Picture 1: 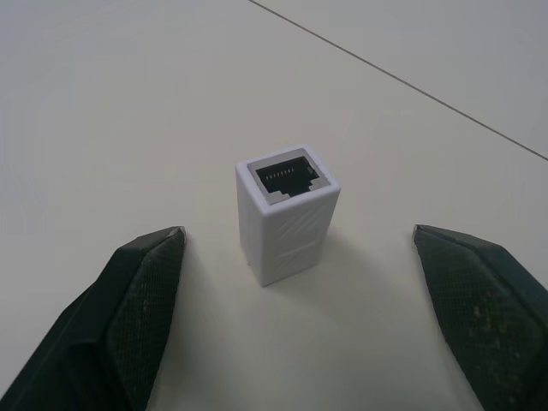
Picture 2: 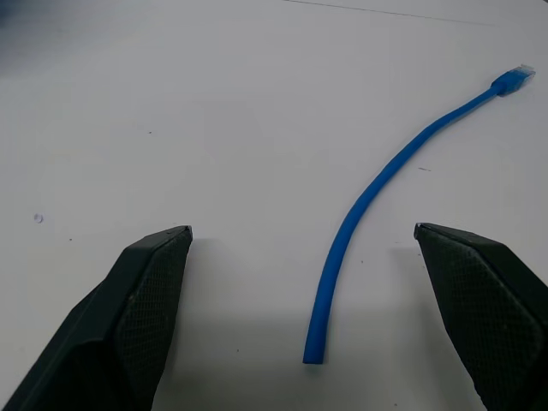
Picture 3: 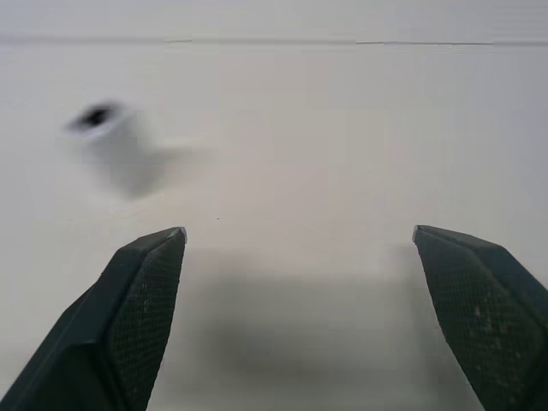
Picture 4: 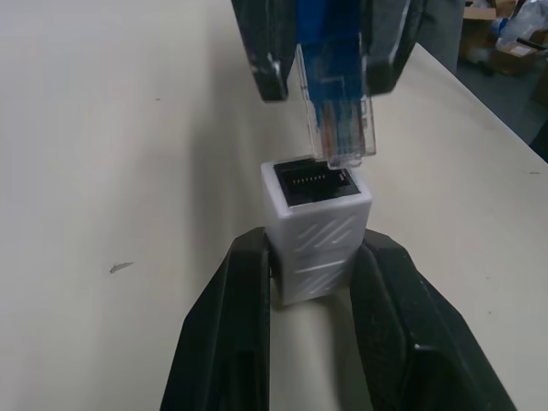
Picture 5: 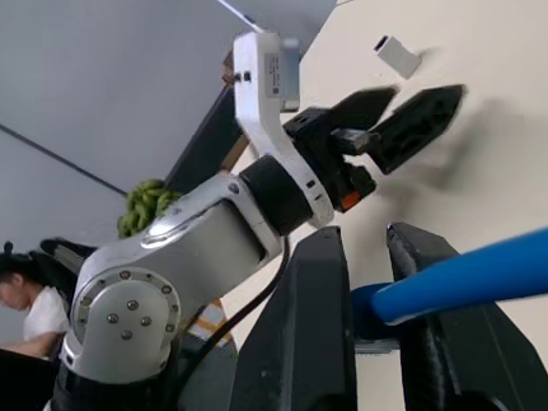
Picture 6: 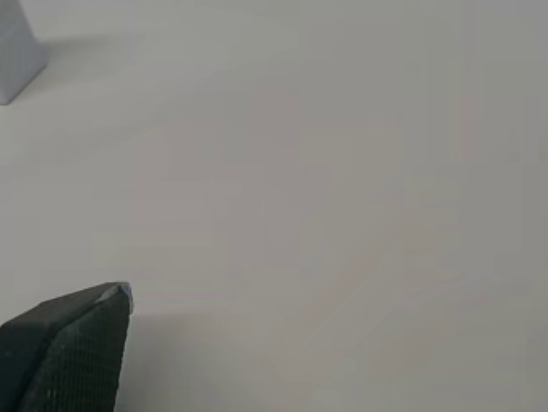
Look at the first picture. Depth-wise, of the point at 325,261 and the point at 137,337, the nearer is the point at 137,337.
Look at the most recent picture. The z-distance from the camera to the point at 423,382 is 0.10 meters.
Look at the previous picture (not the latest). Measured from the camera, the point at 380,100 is 0.31 meters away.
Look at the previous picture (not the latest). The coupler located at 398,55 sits 0.38 meters from the camera.
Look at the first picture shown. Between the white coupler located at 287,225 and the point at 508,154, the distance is 0.11 meters.
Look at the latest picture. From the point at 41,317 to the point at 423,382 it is 0.06 meters.
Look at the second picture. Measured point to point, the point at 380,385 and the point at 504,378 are 0.03 meters apart.
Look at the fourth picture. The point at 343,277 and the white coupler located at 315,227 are 0.02 meters apart.
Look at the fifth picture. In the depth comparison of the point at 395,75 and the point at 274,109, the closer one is the point at 274,109.
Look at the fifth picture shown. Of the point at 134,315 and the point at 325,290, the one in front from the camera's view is the point at 325,290.
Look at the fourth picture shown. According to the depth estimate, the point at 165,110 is 0.18 meters from the camera.
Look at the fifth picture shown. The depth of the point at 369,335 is 0.08 meters.
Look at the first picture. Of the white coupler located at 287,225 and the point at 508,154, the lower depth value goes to the white coupler located at 287,225.
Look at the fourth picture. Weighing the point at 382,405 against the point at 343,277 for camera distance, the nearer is the point at 382,405.
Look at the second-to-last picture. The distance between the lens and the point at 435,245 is 0.08 meters.
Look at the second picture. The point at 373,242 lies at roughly 0.11 meters from the camera.
